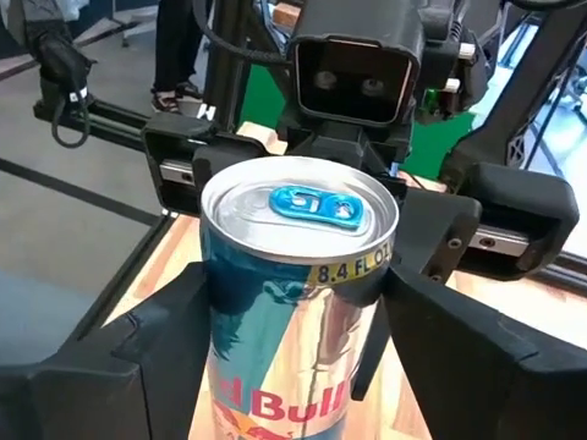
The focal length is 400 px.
1. Where is the slim blue-tabbed can vertically relative to where my hand is pointing, in the wrist camera image? Tell me briefly.
About 2.3 cm up.
2. How far off is the slim blue-tabbed can from whoever took this picture? Tell me briefly.
The camera is 9.5 cm from the slim blue-tabbed can.
3. Is the slim blue-tabbed can left or right of the gripper, and by how much? Tell me briefly.
0.3 cm left, roughly.
